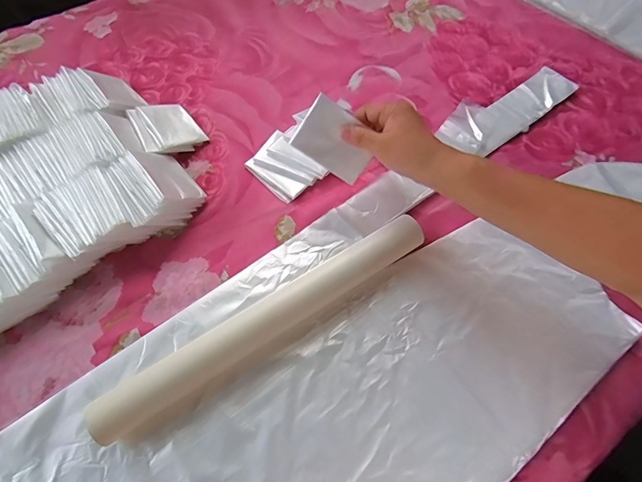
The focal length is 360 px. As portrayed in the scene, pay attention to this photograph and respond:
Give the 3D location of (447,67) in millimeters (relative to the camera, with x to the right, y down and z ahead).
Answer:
(197, -271, 578)

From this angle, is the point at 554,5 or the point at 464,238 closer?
the point at 464,238

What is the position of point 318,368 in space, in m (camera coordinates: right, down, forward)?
(-0.004, 0.127, 0.362)

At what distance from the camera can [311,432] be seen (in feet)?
1.097

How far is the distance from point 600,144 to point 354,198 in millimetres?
352

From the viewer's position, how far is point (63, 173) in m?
0.396

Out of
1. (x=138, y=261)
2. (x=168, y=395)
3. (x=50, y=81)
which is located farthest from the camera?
(x=50, y=81)

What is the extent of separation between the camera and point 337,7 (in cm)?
63.0

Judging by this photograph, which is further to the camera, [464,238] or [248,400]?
[464,238]

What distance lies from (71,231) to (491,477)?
0.469 m

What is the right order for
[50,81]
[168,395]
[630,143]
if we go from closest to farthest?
1. [168,395]
2. [50,81]
3. [630,143]

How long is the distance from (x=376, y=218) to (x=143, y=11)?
0.540m

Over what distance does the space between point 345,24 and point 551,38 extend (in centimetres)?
33.6

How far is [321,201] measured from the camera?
0.459 metres

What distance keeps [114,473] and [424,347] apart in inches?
12.14

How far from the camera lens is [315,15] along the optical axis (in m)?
0.618

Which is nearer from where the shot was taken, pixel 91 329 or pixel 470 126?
pixel 91 329

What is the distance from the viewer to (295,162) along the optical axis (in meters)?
0.466

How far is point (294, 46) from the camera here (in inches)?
22.93

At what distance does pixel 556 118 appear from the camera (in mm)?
532

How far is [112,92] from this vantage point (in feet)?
1.584

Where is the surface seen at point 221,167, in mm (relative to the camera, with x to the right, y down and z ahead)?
(-132, -97, 475)

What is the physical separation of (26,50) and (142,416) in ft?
1.946
